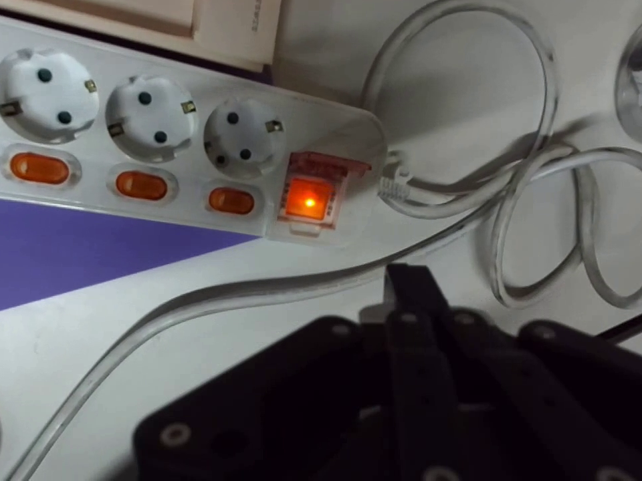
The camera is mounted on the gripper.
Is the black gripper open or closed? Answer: It looks closed.
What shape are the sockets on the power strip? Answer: Round.
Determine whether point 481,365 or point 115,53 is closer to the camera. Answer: point 481,365
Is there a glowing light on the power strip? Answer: Yes, there is.
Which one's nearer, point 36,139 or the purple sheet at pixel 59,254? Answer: point 36,139
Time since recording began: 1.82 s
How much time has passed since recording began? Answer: 1.82 s have passed since recording began.
